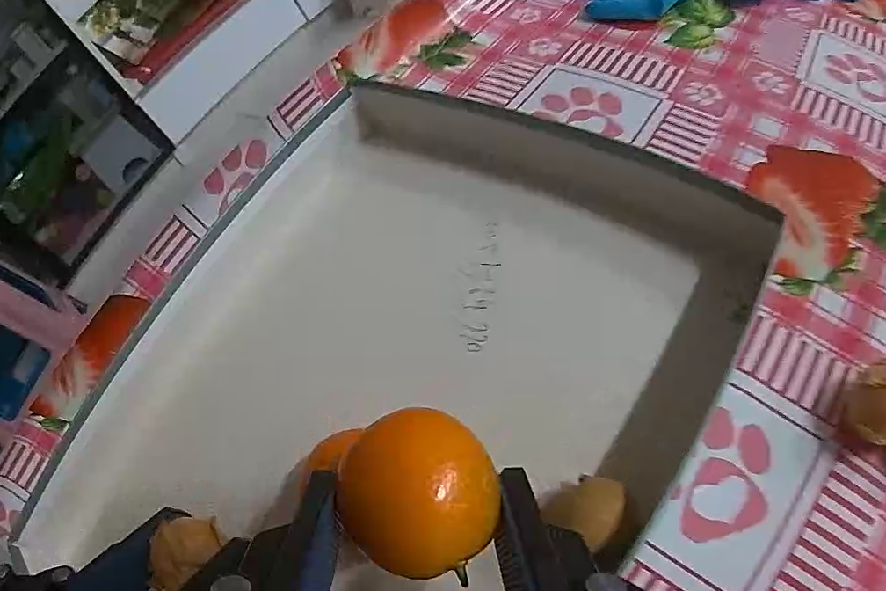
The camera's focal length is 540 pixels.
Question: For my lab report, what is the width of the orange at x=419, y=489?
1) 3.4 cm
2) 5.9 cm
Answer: 1) 3.4 cm

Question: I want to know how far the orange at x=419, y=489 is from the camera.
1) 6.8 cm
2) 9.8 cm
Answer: 2) 9.8 cm

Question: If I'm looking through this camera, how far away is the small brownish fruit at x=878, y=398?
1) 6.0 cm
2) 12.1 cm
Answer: 2) 12.1 cm

